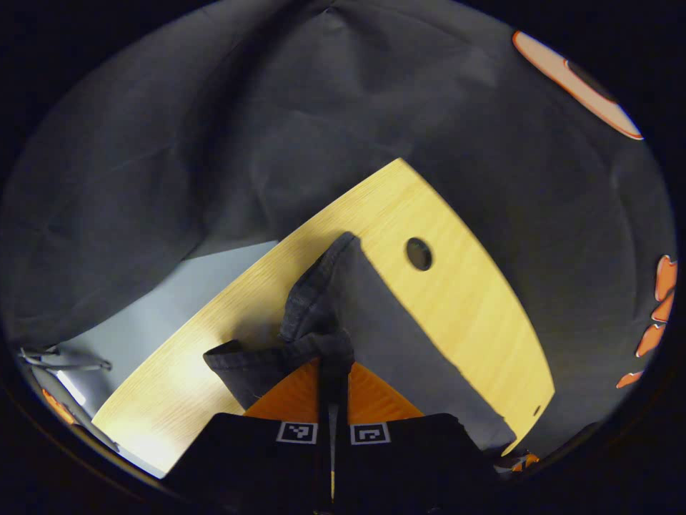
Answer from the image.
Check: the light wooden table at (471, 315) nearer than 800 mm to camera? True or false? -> True
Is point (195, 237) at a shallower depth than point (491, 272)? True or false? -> False
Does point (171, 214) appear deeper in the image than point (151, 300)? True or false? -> False
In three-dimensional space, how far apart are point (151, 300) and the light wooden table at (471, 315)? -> About 1171 mm
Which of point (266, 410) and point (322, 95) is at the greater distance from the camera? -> Point (322, 95)
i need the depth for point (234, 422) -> About 59 mm
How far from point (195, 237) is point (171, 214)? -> About 207 mm
